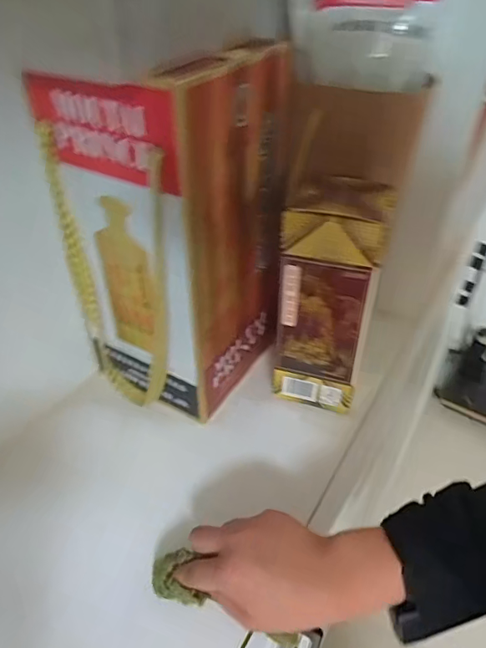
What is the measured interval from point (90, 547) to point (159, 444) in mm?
108

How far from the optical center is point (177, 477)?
1.536 ft

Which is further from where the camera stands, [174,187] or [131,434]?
[131,434]

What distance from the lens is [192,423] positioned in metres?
0.50

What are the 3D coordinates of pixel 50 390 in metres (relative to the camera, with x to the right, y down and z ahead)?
(-0.197, 0.068, 0.494)

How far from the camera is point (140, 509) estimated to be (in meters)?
0.45

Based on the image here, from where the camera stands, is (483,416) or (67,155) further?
(483,416)

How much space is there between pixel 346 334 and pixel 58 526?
1.032 ft

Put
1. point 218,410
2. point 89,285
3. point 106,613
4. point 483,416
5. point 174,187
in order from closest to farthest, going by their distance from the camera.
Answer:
point 174,187
point 106,613
point 89,285
point 218,410
point 483,416

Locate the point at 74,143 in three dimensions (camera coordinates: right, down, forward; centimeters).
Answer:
(-12.9, -13.8, 37.0)

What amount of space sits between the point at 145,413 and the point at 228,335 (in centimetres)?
12.1

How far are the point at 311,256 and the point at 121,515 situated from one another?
29.0cm

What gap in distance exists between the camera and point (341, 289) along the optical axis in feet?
1.39

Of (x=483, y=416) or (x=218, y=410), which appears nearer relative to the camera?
(x=218, y=410)

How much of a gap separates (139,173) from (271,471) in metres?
0.30

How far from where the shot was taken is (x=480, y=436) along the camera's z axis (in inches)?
60.73

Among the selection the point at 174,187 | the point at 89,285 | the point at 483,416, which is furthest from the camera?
the point at 483,416

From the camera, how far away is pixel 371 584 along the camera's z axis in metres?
0.33

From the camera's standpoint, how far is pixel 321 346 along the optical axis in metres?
0.47

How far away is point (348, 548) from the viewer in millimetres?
339

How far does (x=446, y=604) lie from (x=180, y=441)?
267 mm

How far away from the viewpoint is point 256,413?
51.6 cm

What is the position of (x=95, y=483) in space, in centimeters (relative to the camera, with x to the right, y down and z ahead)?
(-14.1, 15.2, 46.1)
